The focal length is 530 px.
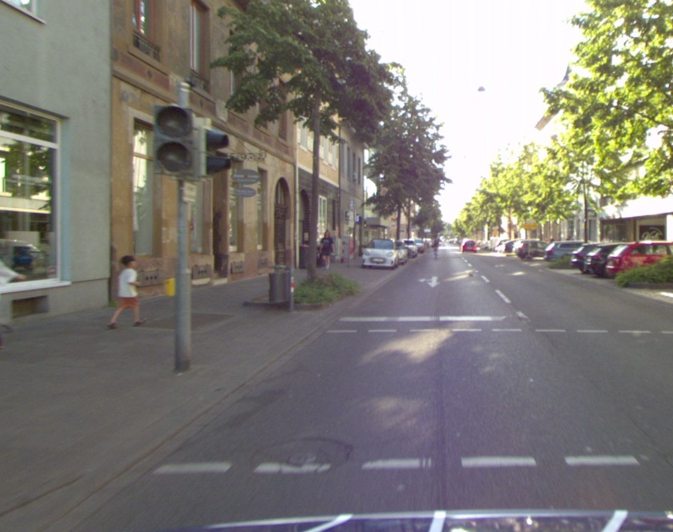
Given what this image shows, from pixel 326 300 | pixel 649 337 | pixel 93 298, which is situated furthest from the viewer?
pixel 326 300

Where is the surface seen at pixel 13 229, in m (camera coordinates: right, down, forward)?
(-5.21, -0.63, 10.19)

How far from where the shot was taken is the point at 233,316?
11234 mm

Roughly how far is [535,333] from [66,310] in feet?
26.2

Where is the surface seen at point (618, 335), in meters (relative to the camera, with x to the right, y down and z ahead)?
(4.90, 1.22, 8.54)

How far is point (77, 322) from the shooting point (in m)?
10.2

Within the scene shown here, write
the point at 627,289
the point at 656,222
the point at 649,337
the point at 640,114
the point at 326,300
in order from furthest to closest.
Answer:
the point at 656,222 → the point at 640,114 → the point at 627,289 → the point at 326,300 → the point at 649,337

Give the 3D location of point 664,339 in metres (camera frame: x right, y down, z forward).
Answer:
(5.55, 1.27, 8.19)

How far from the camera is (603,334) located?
864 centimetres

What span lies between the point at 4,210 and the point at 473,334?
8417mm

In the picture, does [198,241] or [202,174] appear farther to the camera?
[198,241]

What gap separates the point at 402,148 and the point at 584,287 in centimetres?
2234

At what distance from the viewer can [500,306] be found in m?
12.6

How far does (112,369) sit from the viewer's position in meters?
7.10

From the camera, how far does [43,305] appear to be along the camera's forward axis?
9.53 m

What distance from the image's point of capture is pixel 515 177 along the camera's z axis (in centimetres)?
5053

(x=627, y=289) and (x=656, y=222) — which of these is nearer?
(x=627, y=289)

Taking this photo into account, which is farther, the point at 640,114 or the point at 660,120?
the point at 640,114

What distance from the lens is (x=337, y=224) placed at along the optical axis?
32.7m

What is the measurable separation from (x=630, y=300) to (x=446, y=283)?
6.86 metres

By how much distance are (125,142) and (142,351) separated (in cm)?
540

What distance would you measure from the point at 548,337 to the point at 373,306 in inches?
214

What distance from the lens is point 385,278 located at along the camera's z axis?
70.7 feet
